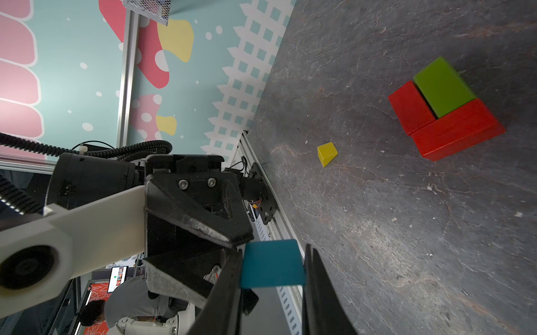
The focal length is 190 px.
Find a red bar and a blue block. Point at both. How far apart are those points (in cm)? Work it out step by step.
Red bar: pixel (468, 126), depth ~ 17.9 cm
Blue block: pixel (273, 267), depth ~ 8.6 cm
Difference in the image plane ~ 20.6 cm
Depth difference = 17.9 - 8.6 = 9.3 cm
Total distance = sqrt(difference in the image plane**2 + depth difference**2) = sqrt(20.6**2 + 9.3**2) = 22.6 cm
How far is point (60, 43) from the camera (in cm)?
50.1
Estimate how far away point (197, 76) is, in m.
0.644
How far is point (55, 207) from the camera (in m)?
0.118
